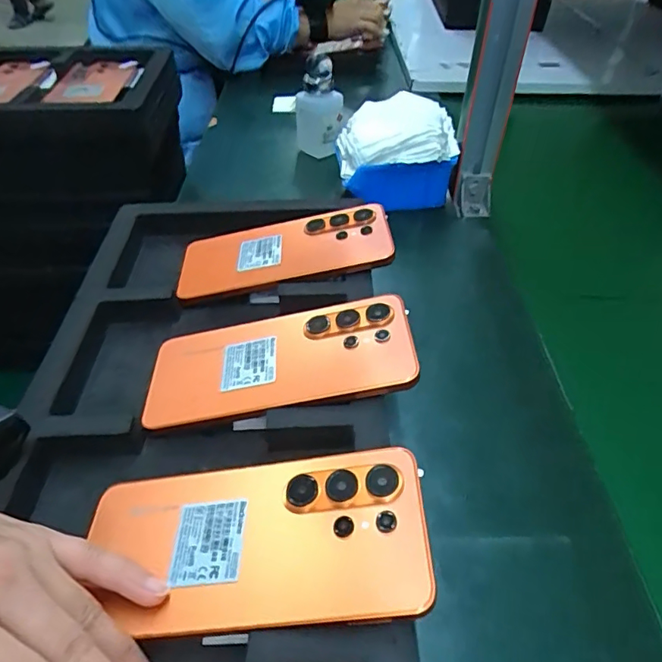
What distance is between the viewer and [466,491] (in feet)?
1.185

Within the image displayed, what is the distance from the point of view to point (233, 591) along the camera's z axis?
0.227 metres

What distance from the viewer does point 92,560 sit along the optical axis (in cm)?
22.9

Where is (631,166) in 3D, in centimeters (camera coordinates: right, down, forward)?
(67.1, -36.7, 113.3)

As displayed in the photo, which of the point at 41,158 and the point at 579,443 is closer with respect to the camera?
the point at 579,443

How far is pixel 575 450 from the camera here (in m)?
0.386

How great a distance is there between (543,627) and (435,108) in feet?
1.766

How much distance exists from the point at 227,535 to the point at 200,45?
3.383 ft

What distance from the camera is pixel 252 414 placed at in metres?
0.304

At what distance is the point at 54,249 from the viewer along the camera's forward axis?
62.4 cm

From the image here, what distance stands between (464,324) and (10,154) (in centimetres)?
53.5

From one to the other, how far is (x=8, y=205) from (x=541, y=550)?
651 mm

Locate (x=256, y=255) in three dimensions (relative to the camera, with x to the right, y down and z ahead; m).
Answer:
(-0.060, -0.062, 0.416)

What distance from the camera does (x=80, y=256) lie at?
2.053 ft

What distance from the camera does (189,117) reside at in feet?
3.966

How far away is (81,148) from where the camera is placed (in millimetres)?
576

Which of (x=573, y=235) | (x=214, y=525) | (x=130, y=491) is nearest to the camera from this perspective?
(x=214, y=525)

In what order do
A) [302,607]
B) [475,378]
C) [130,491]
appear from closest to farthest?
1. [302,607]
2. [130,491]
3. [475,378]

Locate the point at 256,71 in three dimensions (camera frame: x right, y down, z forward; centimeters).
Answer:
(-14.9, -52.0, 102.1)

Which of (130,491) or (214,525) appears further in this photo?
(130,491)

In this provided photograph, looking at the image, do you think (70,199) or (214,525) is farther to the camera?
(70,199)

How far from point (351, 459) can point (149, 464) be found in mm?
129

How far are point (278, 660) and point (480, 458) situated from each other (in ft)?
0.724
